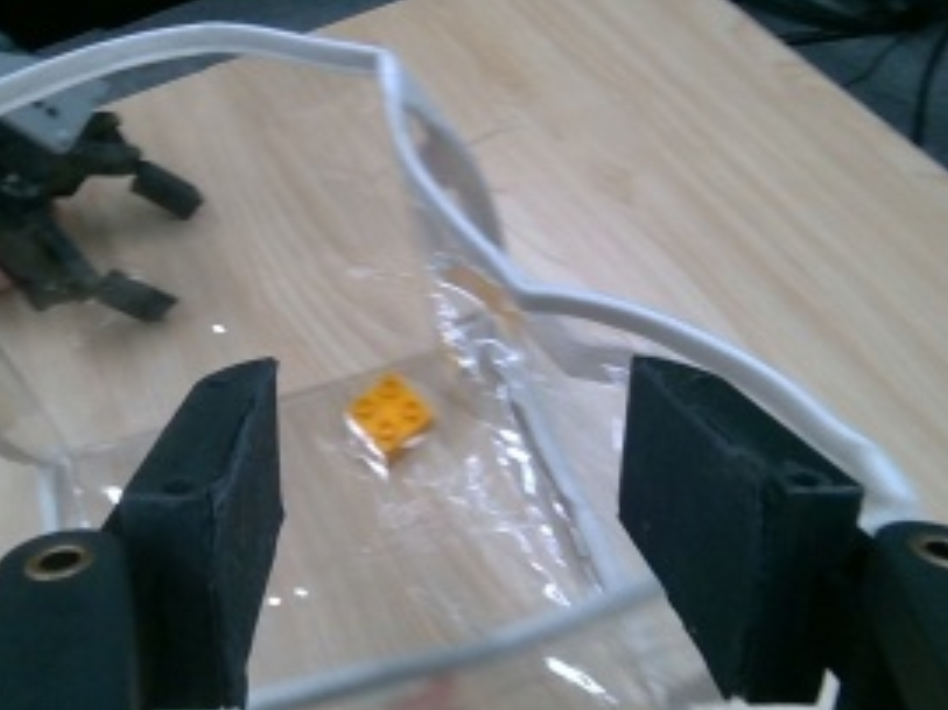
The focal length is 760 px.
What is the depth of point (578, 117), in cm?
50.0
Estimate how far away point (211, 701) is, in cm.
7.4
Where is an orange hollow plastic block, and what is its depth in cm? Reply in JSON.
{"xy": [390, 414], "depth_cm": 36.8}
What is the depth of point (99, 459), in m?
0.38
